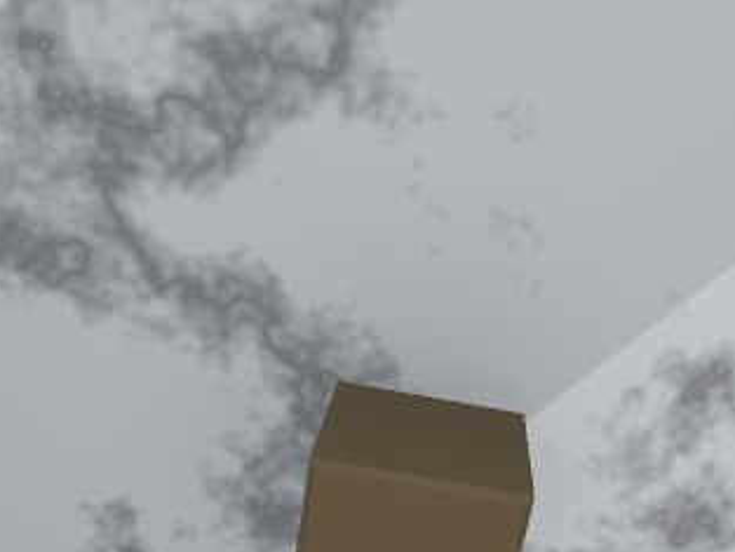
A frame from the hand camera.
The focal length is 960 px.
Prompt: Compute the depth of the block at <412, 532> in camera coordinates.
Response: 5 in.

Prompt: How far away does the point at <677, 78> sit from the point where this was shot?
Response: 6 in.

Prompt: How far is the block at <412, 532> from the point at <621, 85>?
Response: 3 in.

